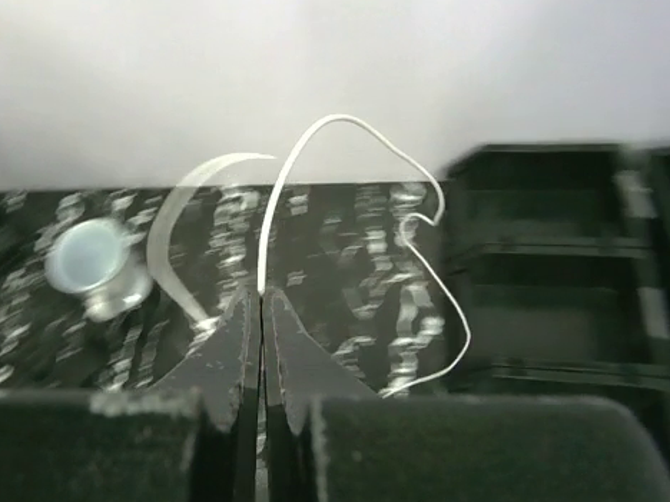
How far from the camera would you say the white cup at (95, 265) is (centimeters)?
Approx. 62 cm
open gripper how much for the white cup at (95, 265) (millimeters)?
Approx. 89 mm
